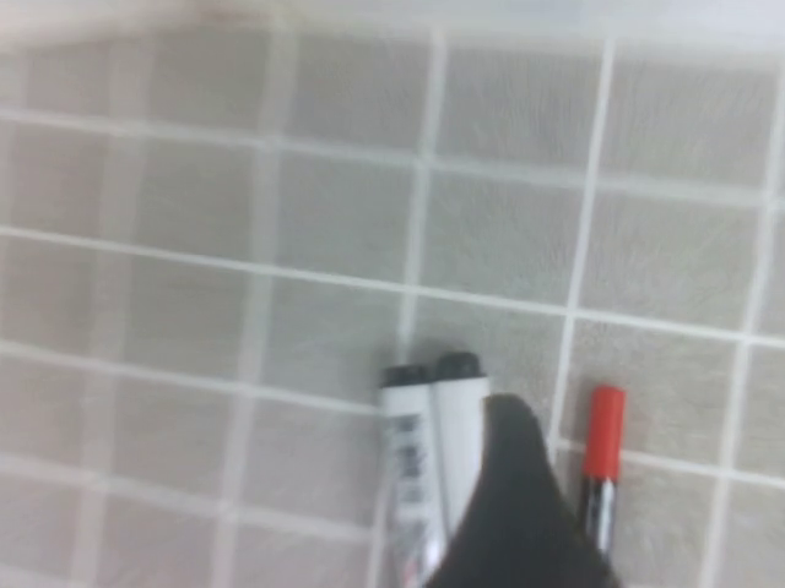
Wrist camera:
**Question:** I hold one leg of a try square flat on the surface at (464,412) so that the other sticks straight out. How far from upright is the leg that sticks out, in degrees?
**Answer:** 6

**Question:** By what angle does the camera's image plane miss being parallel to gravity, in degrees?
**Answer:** 80

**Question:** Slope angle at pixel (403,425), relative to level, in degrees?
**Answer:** 50

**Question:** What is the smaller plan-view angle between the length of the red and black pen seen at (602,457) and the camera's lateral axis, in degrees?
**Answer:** 86

